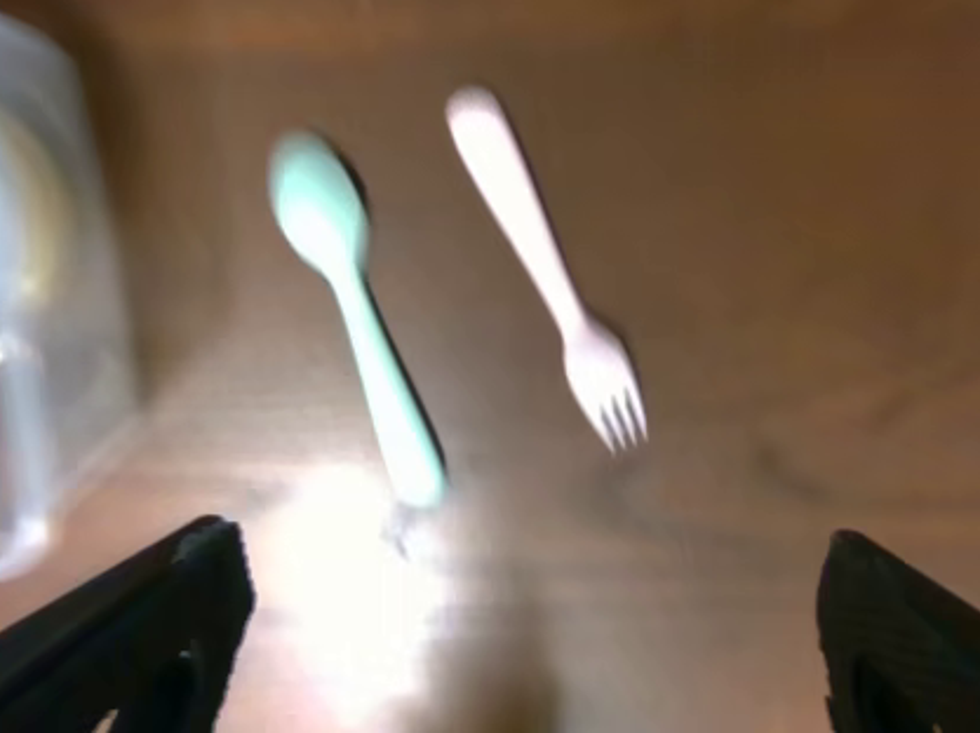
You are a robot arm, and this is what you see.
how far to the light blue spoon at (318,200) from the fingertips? approximately 23.2 centimeters
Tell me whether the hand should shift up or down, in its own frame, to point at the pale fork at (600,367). down
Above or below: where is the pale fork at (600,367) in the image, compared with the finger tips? above
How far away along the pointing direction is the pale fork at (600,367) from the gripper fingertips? approximately 20.5 centimeters
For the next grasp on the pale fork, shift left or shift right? right
